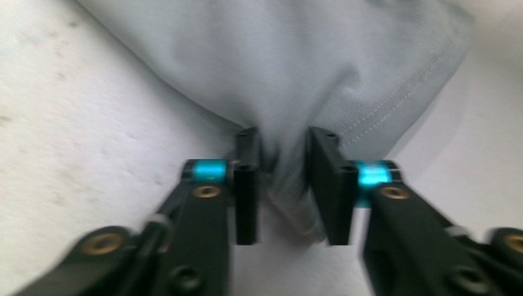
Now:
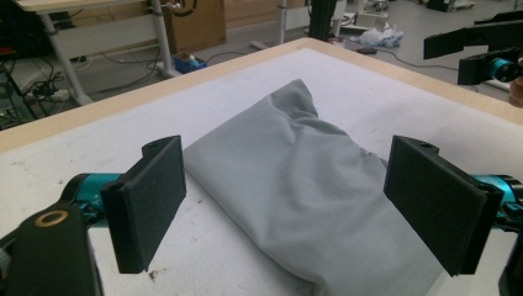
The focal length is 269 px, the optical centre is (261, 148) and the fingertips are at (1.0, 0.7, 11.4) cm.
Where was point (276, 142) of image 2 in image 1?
out of view
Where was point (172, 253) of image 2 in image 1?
[20, 96]
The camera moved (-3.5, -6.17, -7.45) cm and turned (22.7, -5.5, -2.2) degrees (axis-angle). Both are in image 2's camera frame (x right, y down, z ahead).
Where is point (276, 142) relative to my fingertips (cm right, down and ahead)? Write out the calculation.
Match in image 1: out of view, so can't triangulate
Depth by eye ≈ 31.3 cm
Right of the camera = (x - centre x) * depth / focal length = (276 - 261) * 31.3 / 269 = 1.7 cm
Down from the camera = (y - centre y) * depth / focal length = (142 - 148) * 31.3 / 269 = -0.7 cm
Offset = (right, down, depth) - fingertips = (1.7, -0.7, 31.3) - (1.0, 0.7, 11.4) = (0.7, -1.4, 19.9) cm
If I closed now, would that point be between the fingertips? no
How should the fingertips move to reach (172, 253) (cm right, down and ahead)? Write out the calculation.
Match in image 1: (20, 96)
Lens distortion: small
With the camera's turn undone = (20, 96) rotated by (-22.7, 5.5, 2.2) degrees = (64, 196)
Parallax in x = 64 - 172 = -108 px
Pixels from centre = 64 - 261 = -197 px
Depth = (focal length * move right - pixels from centre * move ahead) / parallax = (269 * (-3.5) - (-197) * (-7.45)) / (-108) = (-941.5 - 1467.65) / (-108) = -2409.15 / (-108) = 22.3 cm
Right of the camera ≈ -7.5 cm
Down from the camera ≈ 8.8 cm
Offset = (right, down, depth) - fingertips = (-7.5, 8.8, 22.3) - (1.0, 0.7, 11.4) = (-8.5, 8.1, 10.9) cm
If I closed now, would that point be between the fingertips? no
